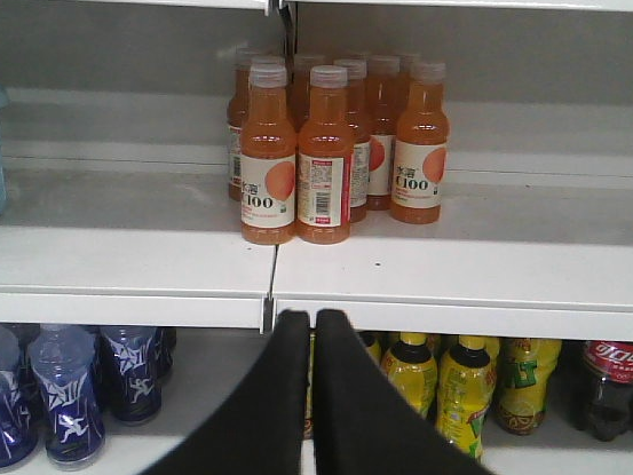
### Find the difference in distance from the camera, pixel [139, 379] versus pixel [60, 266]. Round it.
approx. 0.19 meters

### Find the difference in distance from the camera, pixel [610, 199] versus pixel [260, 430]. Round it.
approx. 0.74 meters

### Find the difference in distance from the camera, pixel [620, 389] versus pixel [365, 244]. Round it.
approx. 0.10 meters

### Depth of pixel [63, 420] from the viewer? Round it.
approx. 0.69 meters

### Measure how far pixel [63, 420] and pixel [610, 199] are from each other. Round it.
approx. 0.78 meters

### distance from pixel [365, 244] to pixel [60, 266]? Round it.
approx. 0.33 meters

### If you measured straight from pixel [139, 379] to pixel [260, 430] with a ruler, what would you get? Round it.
approx. 0.75 meters

